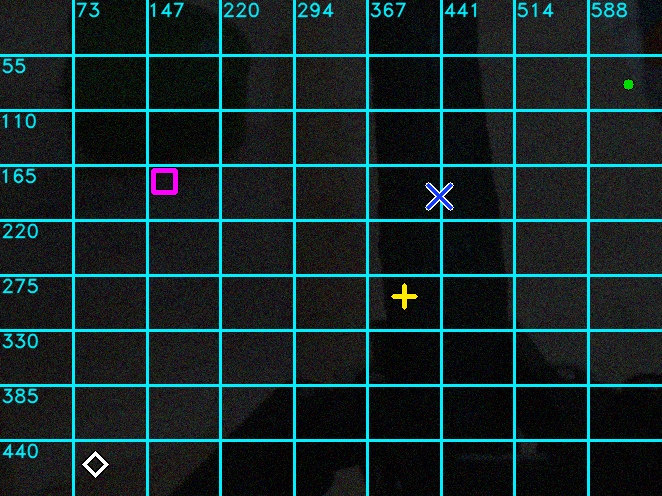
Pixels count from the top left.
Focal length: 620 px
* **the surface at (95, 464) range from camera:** 274 mm.
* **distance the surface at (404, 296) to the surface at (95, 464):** 185 mm.
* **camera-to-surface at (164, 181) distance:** 315 mm.
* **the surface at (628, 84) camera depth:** 372 mm.
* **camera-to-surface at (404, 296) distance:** 162 mm.
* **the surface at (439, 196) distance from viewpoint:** 159 mm.
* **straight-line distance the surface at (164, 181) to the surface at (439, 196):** 192 mm.
